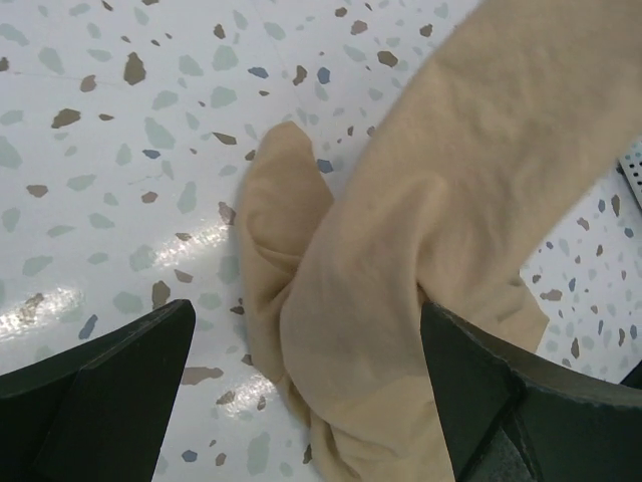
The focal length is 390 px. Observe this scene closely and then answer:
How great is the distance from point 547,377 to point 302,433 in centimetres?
24.4

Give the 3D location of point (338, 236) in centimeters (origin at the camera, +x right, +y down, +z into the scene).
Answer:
(0.6, -0.4, 20.2)

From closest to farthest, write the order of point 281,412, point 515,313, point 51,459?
1. point 51,459
2. point 281,412
3. point 515,313

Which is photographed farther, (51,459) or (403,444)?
(403,444)

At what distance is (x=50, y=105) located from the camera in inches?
10.08

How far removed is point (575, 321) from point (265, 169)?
350mm

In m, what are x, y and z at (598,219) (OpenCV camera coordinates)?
(0.307, -0.028, 0.438)

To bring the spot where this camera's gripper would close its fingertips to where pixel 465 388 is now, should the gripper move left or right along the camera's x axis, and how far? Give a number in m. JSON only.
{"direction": "right", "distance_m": 0.044}

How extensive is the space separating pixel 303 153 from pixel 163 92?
0.11 m

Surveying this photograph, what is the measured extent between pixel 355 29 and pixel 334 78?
2.27 inches

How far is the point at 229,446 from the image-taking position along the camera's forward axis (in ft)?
0.87

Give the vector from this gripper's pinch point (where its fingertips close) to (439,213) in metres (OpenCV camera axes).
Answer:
(0.064, -0.040, 0.046)

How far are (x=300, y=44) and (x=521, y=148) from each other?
22.4 centimetres

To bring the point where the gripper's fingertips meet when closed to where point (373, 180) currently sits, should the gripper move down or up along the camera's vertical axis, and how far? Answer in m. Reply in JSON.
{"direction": "up", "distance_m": 0.057}

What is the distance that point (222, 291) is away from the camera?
27.9 centimetres

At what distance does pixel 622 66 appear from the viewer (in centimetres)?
16.8

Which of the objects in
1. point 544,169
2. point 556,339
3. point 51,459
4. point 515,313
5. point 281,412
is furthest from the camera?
point 556,339

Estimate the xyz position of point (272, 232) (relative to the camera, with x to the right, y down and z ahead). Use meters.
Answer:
(-0.041, -0.009, 0.292)

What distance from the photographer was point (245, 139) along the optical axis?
0.989 ft

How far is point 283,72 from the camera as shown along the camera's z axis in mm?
321

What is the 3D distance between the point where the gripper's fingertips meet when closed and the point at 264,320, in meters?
0.13

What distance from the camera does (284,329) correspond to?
0.24m

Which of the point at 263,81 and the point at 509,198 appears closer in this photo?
the point at 509,198

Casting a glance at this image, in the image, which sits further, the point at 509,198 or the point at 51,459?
the point at 509,198

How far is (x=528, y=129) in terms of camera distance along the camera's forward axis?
0.601 ft

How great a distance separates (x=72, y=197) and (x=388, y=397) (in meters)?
0.25

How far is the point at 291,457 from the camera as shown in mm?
279
